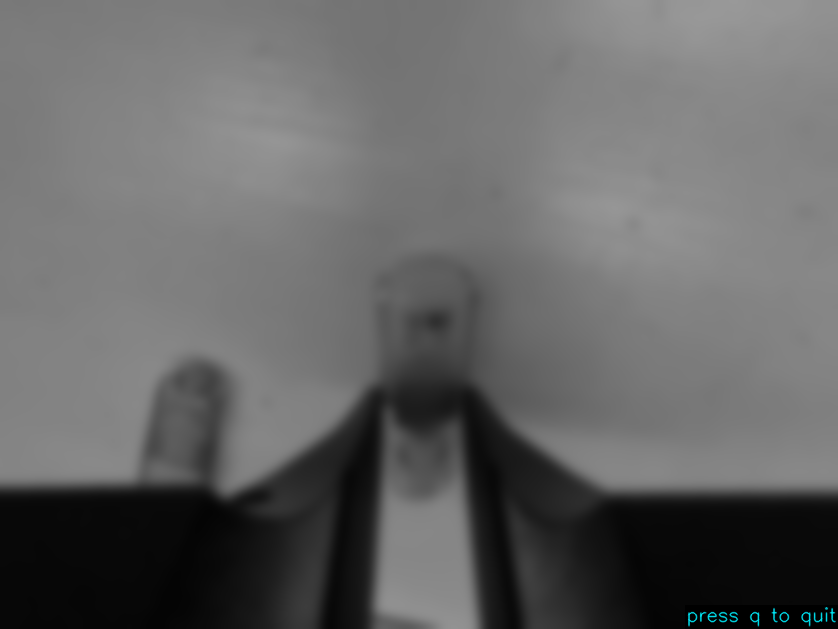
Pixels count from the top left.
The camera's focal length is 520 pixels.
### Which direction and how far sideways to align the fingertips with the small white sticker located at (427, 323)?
0.1cm to the right

